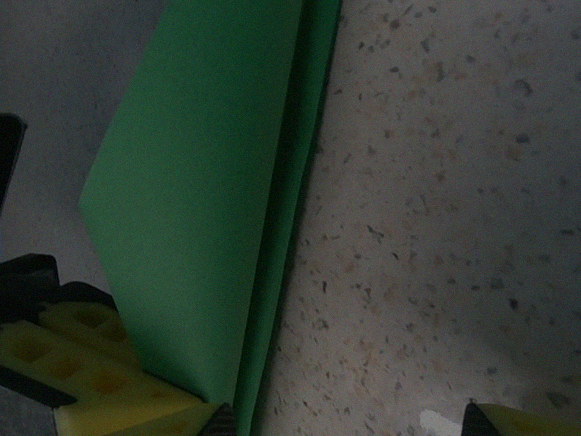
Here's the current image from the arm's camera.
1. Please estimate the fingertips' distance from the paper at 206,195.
0.069m.
